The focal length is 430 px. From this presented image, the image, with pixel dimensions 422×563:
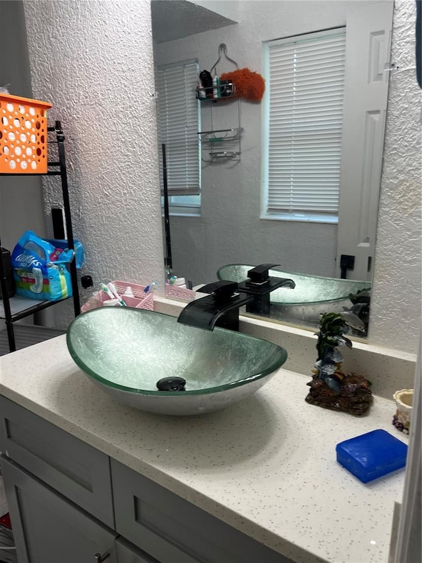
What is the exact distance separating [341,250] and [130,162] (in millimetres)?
744

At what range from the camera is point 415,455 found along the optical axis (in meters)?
0.40

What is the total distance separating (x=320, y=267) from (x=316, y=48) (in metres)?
0.50

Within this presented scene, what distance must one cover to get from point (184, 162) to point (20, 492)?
1011 mm

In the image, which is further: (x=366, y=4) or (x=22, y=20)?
(x=22, y=20)

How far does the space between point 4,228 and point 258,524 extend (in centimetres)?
188

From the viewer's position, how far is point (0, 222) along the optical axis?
81.3 inches

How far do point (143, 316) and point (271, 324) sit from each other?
361 millimetres

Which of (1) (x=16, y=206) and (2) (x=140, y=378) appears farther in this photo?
(1) (x=16, y=206)

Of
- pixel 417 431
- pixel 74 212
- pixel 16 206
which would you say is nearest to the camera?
pixel 417 431

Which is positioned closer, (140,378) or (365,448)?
(365,448)

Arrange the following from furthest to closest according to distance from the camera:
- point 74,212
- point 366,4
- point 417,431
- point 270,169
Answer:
point 74,212 > point 270,169 > point 366,4 > point 417,431

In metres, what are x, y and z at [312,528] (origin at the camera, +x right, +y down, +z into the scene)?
(0.14, 0.35, 0.61)

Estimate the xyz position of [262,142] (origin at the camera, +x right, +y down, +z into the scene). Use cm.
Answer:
(13, -35, 109)

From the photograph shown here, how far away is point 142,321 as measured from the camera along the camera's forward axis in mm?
1199

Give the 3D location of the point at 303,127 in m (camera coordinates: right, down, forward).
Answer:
(0.22, -0.37, 1.02)

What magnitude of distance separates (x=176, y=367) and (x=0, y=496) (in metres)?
1.07

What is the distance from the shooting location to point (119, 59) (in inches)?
52.7

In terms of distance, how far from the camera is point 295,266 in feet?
3.59

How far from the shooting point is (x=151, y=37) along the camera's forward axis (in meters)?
1.24

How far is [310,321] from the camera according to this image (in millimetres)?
1081

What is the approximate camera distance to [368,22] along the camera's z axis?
87 cm

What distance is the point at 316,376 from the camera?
949mm
